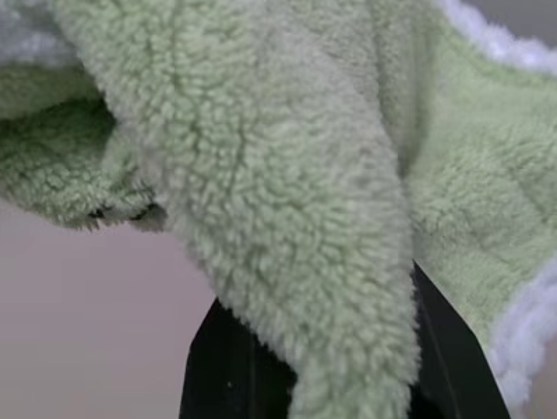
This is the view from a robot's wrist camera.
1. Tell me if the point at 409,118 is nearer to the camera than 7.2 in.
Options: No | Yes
Yes
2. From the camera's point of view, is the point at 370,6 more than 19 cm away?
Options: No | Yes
No
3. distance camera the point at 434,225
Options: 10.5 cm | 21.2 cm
10.5 cm
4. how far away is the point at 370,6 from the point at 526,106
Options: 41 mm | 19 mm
41 mm
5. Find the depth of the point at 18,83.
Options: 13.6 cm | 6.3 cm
6.3 cm
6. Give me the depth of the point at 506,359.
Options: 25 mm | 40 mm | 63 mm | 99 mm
99 mm
